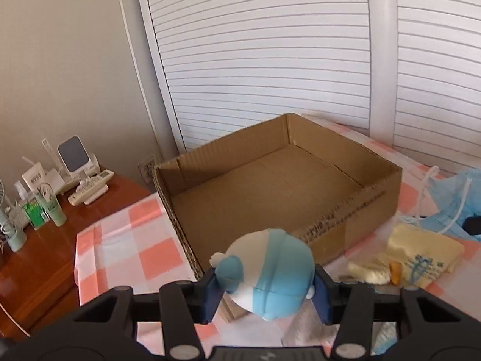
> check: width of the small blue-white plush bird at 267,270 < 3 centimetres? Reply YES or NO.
NO.
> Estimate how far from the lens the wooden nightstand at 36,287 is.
Relative to the camera, the wooden nightstand at 36,287 sits at a depth of 39.4 centimetres.
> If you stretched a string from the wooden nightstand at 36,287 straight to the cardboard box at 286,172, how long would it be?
A string stretched from the wooden nightstand at 36,287 to the cardboard box at 286,172 would measure 52.9 centimetres.
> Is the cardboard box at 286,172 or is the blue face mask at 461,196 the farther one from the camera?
Between the cardboard box at 286,172 and the blue face mask at 461,196, the more distant from the lens is the cardboard box.
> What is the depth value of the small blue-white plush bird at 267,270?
The scene depth at the small blue-white plush bird at 267,270 is 12.2 centimetres.
